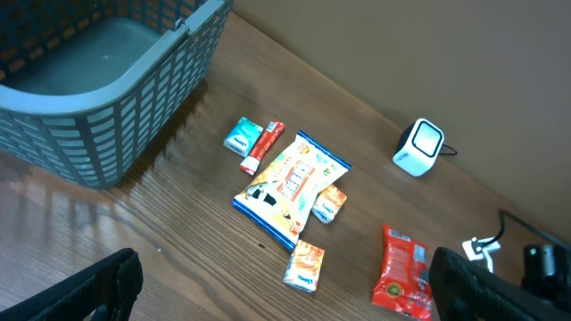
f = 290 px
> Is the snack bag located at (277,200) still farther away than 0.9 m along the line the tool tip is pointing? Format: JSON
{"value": false}
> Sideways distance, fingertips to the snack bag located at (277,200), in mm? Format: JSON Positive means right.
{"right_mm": -16}
